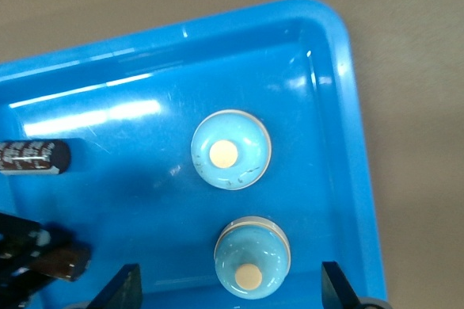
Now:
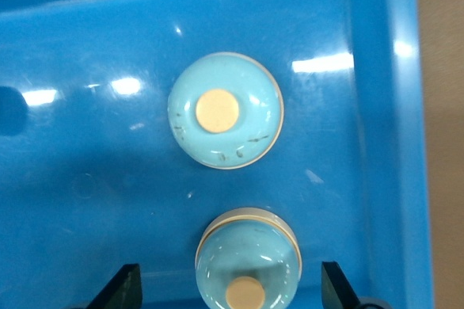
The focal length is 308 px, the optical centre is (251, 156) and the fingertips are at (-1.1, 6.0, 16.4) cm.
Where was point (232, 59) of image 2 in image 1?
[232, 116]
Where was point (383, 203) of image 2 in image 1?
[345, 210]
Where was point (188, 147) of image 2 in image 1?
[206, 177]
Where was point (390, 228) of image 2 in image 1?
[351, 228]
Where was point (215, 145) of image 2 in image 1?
[223, 175]
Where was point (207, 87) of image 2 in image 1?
[216, 138]
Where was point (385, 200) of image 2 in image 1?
[346, 208]
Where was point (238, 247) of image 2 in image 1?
[243, 244]
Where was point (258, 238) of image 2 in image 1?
[257, 237]
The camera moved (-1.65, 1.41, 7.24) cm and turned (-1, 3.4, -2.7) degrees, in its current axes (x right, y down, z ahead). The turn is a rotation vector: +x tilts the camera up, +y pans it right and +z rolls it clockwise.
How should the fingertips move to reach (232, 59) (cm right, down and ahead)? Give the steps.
Same point in image 1: (232, 116)
Lens distortion: small
Without the rotation = (232, 116) rotated by (1, -3.4, 2.7) degrees = (216, 109)
Shift in y = 109 − 59 = 50 px
Pixels from centre = 109 − 156 = -47 px
Depth = (focal length × move down − pixels from centre × move ahead) ÷ shift = (308 × 1.41 − (-47) × 7.24) ÷ 50 = (434.28 − (-340.28)) ÷ 50 = 774.56 ÷ 50 = 15.5 cm
Right of the camera = (x − centre x) × depth ÷ focal length = (232 − 251) × 15.5 ÷ 308 = -1.0 cm
Down from the camera = (y − centre y) × depth ÷ focal length = (59 − 156) × 15.5 ÷ 308 = -4.9 cm
Offset = (right, down, depth) − fingertips = (-1.0, -4.9, 15.5) − (-1.1, 6.0, 16.4) = (0.1, -10.9, -0.9) cm
Between the fingers? no
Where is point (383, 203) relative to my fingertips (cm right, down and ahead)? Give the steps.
Same point in image 1: (345, 210)
Lens distortion: small
Without the rotation = (345, 210) rotated by (1, -3.4, 2.7) degrees = (323, 208)
Shift in x = 323 − 383 = -60 px
Pixels from centre = 323 − 251 = 72 px
Depth = (focal length × move right − pixels from centre × move ahead) ÷ shift = (308 × (-1.65) − 72 × 7.24) ÷ (-60) = (-508.2 − 521.28) ÷ (-60) = -1029.48 ÷ (-60) = 17.2 cm
Right of the camera = (x − centre x) × depth ÷ focal length = (383 − 251) × 17.2 ÷ 308 = 7.4 cm
Down from the camera = (y − centre y) × depth ÷ focal length = (203 − 156) × 17.2 ÷ 308 = 2.6 cm
Offset = (right, down, depth) − fingertips = (7.4, 2.6, 17.2) − (-1.1, 6.0, 16.4) = (8.5, -3.4, 0.8) cm
Between the fingers? no
